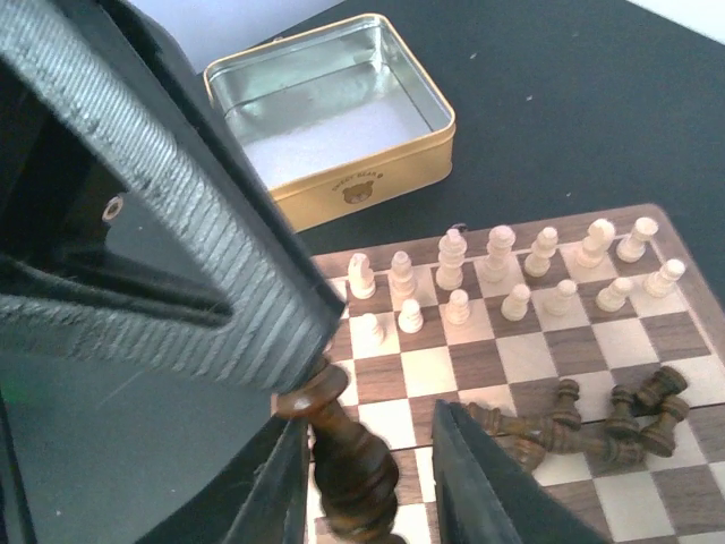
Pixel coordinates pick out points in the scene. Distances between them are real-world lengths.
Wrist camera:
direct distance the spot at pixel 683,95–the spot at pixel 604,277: 9.5 inches
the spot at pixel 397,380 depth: 10.9 inches
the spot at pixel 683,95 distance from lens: 16.0 inches
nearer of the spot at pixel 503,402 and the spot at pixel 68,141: the spot at pixel 68,141
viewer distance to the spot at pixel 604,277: 11.6 inches
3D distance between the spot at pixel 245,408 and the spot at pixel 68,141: 9.6 inches
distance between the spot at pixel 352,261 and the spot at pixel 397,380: 3.1 inches
